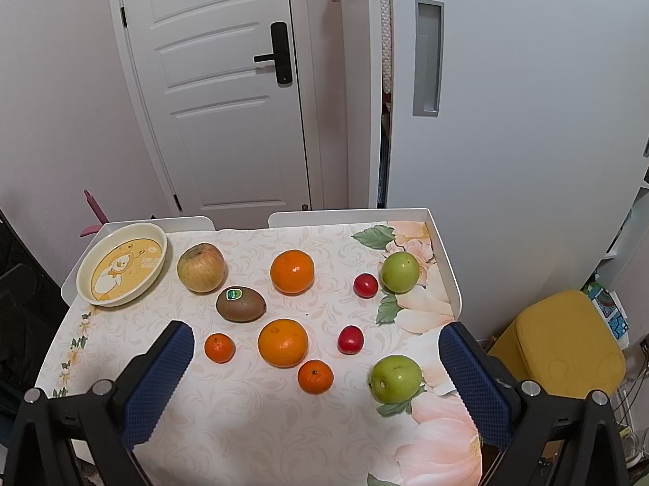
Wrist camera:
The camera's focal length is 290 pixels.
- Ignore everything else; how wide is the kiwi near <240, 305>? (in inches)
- 1.8 inches
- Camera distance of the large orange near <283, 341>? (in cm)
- 29.8 centimetres
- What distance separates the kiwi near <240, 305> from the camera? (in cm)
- 35.0 centimetres
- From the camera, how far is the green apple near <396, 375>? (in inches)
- 9.9 inches
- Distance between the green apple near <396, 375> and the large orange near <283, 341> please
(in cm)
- 12.4 centimetres
